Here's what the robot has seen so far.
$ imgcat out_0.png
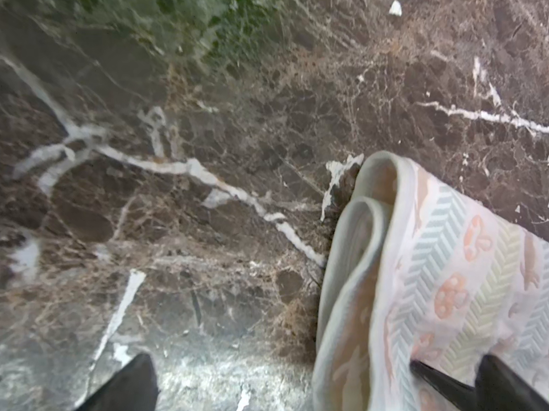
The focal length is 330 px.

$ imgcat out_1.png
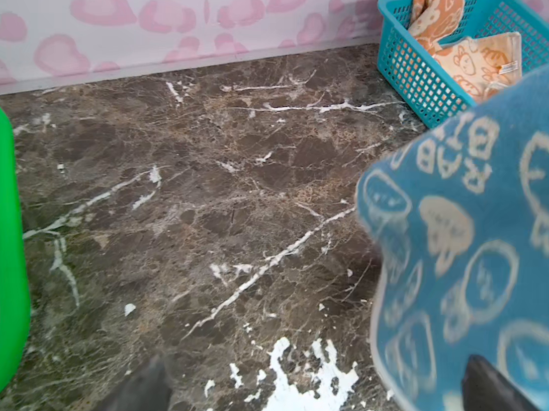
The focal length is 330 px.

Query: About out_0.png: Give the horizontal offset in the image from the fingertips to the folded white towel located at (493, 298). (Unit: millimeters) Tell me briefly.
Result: Roughly 127 mm right.
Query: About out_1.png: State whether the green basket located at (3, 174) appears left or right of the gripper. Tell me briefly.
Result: Left, no doubt.
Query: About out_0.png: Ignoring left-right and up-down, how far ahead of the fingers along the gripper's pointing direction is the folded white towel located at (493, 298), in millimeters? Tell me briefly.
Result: Estimated 109 mm.
